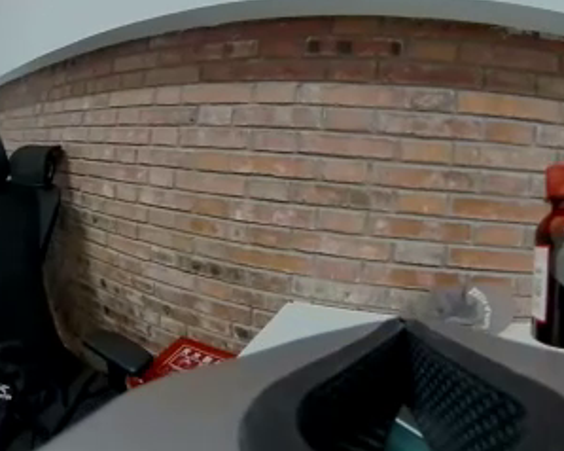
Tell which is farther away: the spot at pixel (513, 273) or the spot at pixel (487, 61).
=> The spot at pixel (513, 273)
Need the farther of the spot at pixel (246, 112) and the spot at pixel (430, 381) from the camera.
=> The spot at pixel (246, 112)
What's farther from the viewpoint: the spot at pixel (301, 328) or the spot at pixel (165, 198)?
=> The spot at pixel (165, 198)
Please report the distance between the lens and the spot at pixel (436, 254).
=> 57.3 centimetres
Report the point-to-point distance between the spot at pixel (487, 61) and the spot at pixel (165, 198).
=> 92.6 centimetres
